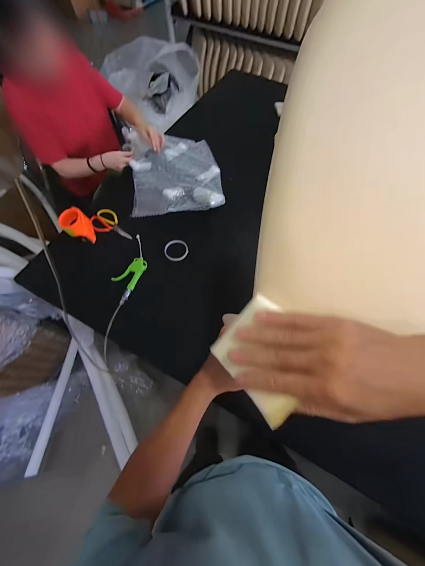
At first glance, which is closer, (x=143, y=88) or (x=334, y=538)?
(x=334, y=538)

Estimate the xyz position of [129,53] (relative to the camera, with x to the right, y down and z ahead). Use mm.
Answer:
(-524, -1447, 1484)

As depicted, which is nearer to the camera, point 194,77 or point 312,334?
point 312,334

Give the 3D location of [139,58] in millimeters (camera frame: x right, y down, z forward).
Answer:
(-469, -1442, 1512)

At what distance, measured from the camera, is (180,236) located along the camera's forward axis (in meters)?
0.860

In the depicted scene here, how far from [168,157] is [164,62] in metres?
1.011

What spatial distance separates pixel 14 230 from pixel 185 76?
1.455m

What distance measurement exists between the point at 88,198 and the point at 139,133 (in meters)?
0.427

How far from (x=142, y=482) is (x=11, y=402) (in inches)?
32.53

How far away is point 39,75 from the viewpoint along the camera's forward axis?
830mm

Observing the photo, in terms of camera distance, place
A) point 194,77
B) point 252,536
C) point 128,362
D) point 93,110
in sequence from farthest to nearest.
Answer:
1. point 194,77
2. point 128,362
3. point 93,110
4. point 252,536

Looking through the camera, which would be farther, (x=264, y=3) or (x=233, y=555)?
(x=264, y=3)

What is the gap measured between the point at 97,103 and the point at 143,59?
2.765 feet

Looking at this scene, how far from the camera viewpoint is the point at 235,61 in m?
1.895

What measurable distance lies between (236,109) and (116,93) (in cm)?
120.5

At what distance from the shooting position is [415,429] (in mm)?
988

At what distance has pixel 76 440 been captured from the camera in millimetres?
1183

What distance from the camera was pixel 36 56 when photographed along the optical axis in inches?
31.61

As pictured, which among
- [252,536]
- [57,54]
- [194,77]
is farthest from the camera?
[194,77]

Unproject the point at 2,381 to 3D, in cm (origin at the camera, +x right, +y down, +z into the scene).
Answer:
(-89.0, 42.0, 100.0)

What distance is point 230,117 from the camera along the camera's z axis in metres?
1.944

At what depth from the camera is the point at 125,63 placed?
1502mm

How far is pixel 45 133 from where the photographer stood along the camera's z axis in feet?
3.044
